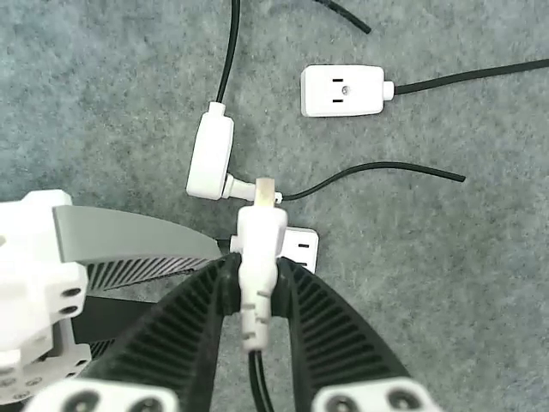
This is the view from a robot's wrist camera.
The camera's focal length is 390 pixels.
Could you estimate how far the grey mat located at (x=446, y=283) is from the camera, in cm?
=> 28.4 cm
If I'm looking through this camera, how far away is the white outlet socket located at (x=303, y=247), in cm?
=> 24.8 cm
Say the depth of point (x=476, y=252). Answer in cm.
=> 28.4 cm
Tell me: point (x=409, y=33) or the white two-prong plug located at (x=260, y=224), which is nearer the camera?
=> the white two-prong plug located at (x=260, y=224)
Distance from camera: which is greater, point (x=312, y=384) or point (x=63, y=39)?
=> point (x=63, y=39)
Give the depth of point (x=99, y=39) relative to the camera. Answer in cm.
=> 23.3 cm
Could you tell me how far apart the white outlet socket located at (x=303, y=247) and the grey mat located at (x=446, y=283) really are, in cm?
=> 11.7 cm
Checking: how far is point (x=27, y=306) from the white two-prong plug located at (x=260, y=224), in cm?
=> 7.3 cm
